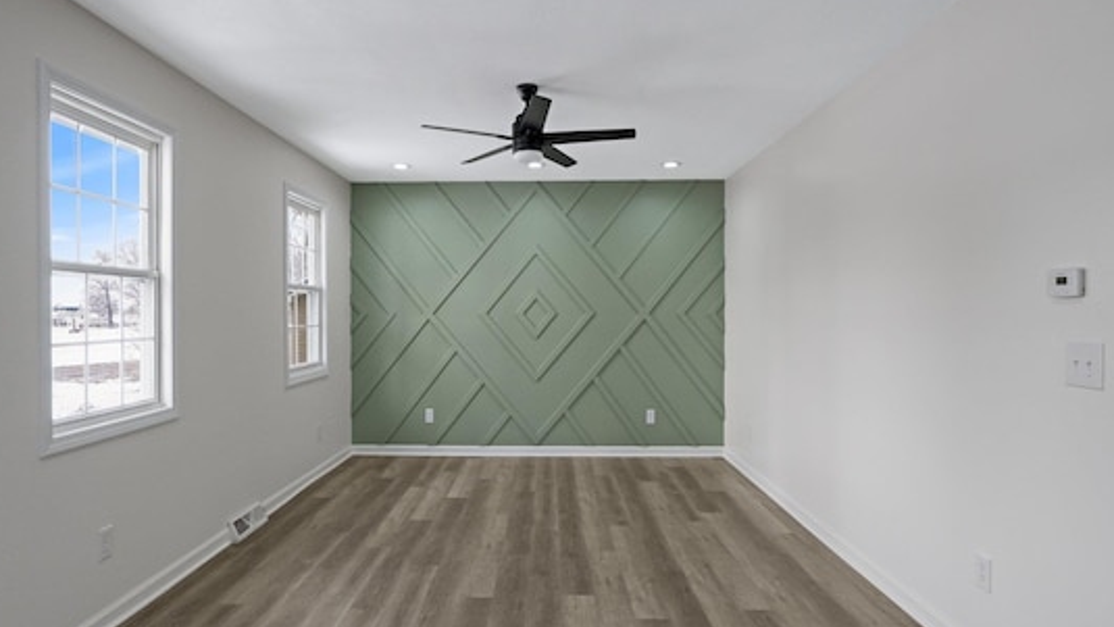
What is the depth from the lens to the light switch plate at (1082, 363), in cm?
178.6
